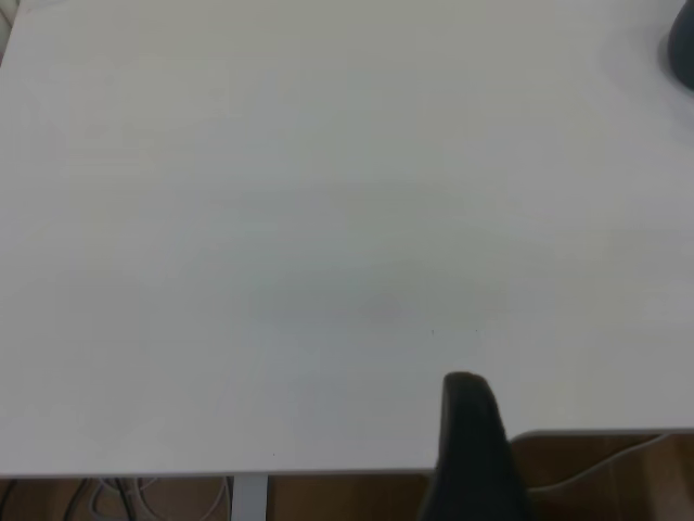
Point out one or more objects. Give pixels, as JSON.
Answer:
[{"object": "grey cup", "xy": [684, 54]}]

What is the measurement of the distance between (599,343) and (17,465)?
0.417m

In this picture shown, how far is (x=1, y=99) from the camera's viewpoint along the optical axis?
598 millimetres

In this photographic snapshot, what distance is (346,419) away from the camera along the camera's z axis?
1.533ft

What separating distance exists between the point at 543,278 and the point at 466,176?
4.20 inches

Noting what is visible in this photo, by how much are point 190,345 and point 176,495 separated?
2.560 feet

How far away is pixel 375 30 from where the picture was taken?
2.035 ft

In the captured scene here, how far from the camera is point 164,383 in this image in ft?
1.582

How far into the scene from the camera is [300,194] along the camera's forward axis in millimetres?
547

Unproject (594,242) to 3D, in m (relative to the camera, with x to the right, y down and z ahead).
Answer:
(0.187, -0.020, 0.520)

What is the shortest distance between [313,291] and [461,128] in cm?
19.4

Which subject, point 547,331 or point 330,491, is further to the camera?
point 330,491

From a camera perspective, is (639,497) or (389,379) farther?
(639,497)

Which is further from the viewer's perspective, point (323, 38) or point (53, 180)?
point (323, 38)

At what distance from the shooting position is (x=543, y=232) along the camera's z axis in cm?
52.5

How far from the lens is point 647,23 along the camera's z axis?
2.014 ft

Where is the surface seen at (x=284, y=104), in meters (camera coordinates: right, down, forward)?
(-0.061, -0.144, 0.586)

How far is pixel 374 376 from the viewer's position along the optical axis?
480mm
